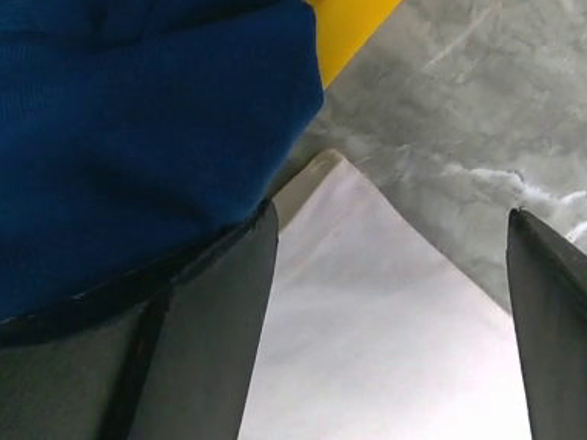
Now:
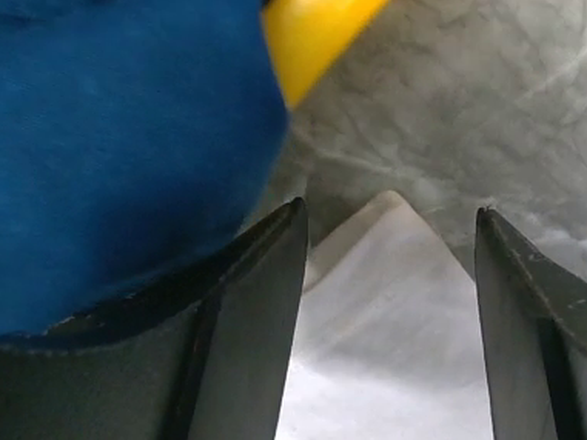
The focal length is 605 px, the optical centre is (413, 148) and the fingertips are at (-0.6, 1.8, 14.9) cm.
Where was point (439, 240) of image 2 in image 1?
[369, 183]
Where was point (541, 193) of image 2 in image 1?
[443, 137]
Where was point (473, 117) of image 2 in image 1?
[390, 83]
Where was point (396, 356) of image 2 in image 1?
[342, 277]
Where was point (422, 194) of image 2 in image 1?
[353, 148]
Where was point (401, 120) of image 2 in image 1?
[334, 90]
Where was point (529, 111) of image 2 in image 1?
[432, 75]
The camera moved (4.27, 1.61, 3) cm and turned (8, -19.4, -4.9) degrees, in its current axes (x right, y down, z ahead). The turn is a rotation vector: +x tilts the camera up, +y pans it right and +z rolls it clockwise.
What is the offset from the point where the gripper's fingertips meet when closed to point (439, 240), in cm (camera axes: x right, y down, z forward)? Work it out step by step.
Same point in image 1: (369, 183)
Lens distortion: small
With the camera's turn undone = (369, 183) rotated by (-8, 19.4, 4.9) degrees = (572, 277)
Disparity in x = 572 - 439 = 133 px
Pixels from centre = 572 - 413 = 159 px
Depth = (focal length * move right - pixels from centre * move ahead) / disparity = (605 * 4.27 - 159 * 3) / 133 = (2583.35 - 477) / 133 = 2106.35 / 133 = 15.8 cm
Right of the camera = (x - centre x) * depth / focal length = (439 - 413) * 15.8 / 605 = 0.7 cm
Down from the camera = (y - centre y) * depth / focal length = (240 - 148) * 15.8 / 605 = 2.4 cm
Offset = (right, down, depth) - fingertips = (0.7, 2.4, 15.8) - (-0.6, 1.8, 14.9) = (1.3, 0.6, 0.9) cm
Would closing now pinch that exact spot? maybe
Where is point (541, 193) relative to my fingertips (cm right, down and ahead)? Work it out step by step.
Same point in image 1: (443, 137)
Lens distortion: small
With the camera's turn undone = (443, 137) rotated by (-8, 19.4, 4.9) degrees = (659, 237)
Disparity in x = 659 - 541 = 118 px
Pixels from centre = 659 - 413 = 246 px
Depth = (focal length * move right - pixels from centre * move ahead) / disparity = (605 * 4.27 - 246 * 3) / 118 = (2583.35 - 738) / 118 = 1845.35 / 118 = 15.6 cm
Right of the camera = (x - centre x) * depth / focal length = (541 - 413) * 15.6 / 605 = 3.3 cm
Down from the camera = (y - centre y) * depth / focal length = (193 - 148) * 15.6 / 605 = 1.2 cm
Offset = (right, down, depth) - fingertips = (3.3, 1.2, 15.6) - (-0.6, 1.8, 14.9) = (3.9, -0.6, 0.7) cm
Would closing now pinch that exact spot? maybe
